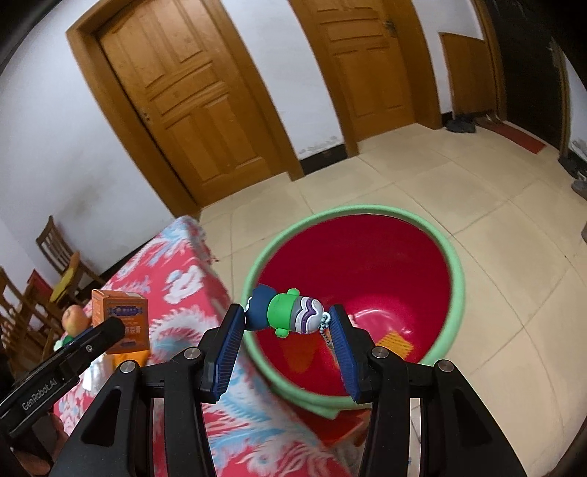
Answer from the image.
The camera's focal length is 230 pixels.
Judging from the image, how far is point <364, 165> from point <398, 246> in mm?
1272 millimetres
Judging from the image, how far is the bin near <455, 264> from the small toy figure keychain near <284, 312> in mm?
164 millimetres
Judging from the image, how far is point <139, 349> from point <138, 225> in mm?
1726 millimetres
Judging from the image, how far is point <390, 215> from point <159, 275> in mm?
359 millimetres
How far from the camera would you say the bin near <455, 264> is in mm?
167 millimetres
